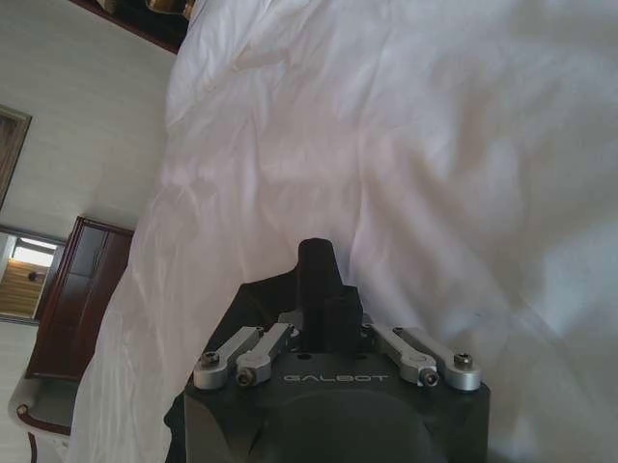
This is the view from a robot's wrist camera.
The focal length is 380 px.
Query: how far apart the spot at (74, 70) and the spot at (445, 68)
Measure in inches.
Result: I'd say 138.7 in.
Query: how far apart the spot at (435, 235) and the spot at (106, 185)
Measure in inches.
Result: I'd say 133.9 in.
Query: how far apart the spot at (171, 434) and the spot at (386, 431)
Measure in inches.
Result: I'd say 14.3 in.
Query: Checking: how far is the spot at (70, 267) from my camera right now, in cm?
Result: Looks like 264.3 cm.
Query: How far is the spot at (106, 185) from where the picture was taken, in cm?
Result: Close to 311.4 cm.
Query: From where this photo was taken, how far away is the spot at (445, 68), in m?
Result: Approximately 0.218 m.
